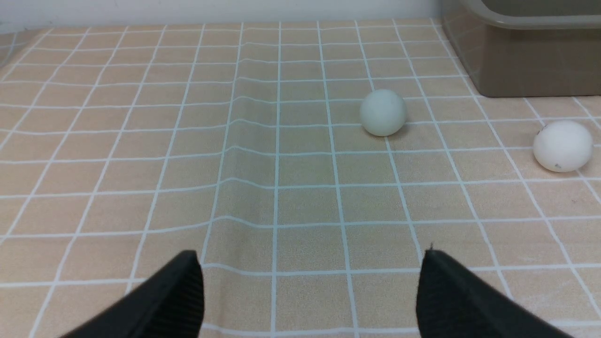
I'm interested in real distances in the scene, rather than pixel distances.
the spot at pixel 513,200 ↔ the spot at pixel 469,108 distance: 11.9 cm
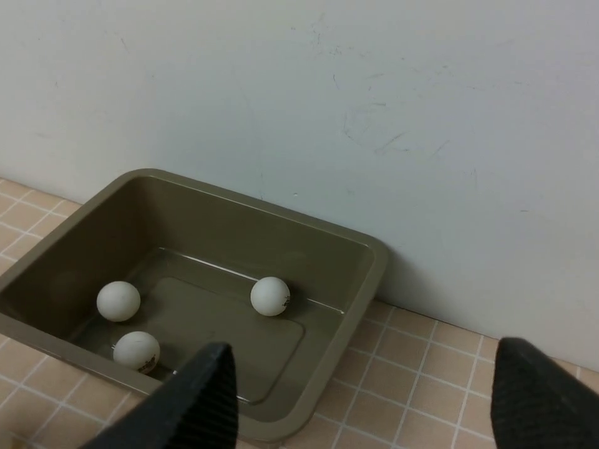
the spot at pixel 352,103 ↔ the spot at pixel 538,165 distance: 15.8 cm
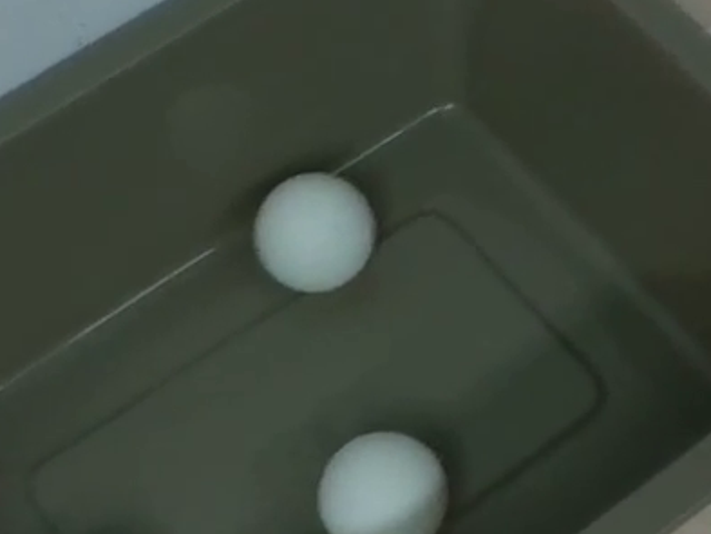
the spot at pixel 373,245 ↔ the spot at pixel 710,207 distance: 12.2 cm
